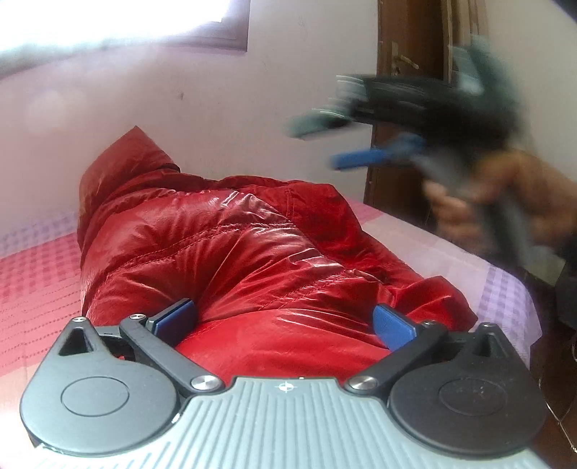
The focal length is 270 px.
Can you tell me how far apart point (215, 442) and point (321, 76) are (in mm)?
808

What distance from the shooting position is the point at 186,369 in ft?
0.215

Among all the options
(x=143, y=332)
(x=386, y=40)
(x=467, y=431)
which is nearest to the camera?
(x=467, y=431)

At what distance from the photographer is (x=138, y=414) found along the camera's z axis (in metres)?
0.044

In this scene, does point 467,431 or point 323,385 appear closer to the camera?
point 467,431

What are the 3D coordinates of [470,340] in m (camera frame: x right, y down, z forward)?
(0.065, 0.034, 0.075)

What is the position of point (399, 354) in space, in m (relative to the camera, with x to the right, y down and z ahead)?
(0.036, 0.034, 0.074)

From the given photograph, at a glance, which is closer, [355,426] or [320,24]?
[355,426]

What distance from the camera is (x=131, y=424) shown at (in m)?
0.041

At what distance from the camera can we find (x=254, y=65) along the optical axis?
55.1cm

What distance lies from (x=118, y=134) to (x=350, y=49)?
2.293ft

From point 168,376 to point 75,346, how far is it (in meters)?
0.047

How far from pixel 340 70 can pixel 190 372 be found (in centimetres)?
85.1

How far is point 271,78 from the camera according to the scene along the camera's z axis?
1.921ft

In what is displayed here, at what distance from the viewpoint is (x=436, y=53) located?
2.928ft

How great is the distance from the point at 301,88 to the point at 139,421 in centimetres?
75.9

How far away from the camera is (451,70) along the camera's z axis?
2.940 ft

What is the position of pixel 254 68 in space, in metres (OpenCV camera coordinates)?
(-0.077, -0.436, 0.555)

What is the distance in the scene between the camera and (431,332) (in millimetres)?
85

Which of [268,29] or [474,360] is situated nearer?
[474,360]

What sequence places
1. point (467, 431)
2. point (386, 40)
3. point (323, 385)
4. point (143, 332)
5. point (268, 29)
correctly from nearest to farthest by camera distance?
point (467, 431)
point (323, 385)
point (143, 332)
point (268, 29)
point (386, 40)

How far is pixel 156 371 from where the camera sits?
61mm

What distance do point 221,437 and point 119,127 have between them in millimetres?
585
